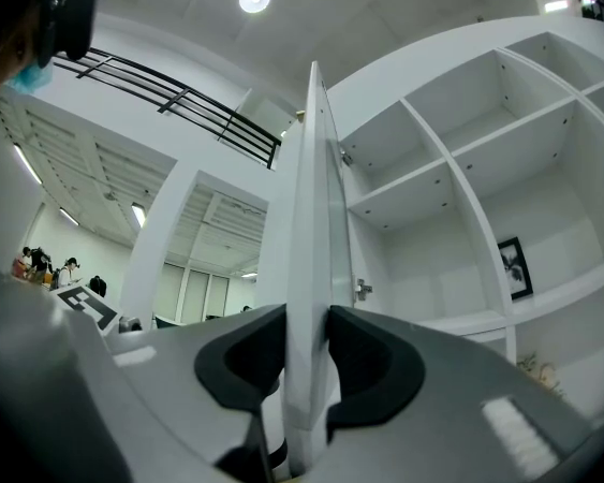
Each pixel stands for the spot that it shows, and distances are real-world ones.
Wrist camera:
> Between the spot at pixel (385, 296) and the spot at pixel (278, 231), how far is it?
The direct distance between the spot at pixel (278, 231) and the spot at pixel (385, 296) works out to 99.0 centimetres.
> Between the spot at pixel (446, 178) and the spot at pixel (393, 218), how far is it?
The direct distance between the spot at pixel (393, 218) and the spot at pixel (446, 178) works out to 19.7 centimetres.
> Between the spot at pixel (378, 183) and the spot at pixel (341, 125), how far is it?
The direct distance between the spot at pixel (341, 125) and the spot at pixel (378, 183) works out to 70.5 centimetres.
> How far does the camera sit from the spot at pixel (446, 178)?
The distance between the camera and the spot at pixel (446, 178) comes out to 27.4 centimetres.
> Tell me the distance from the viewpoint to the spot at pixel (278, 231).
The scene depth at the spot at pixel (278, 231) is 128.6 centimetres.
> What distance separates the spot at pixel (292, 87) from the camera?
The depth of the spot at pixel (292, 87) is 271.5 centimetres.
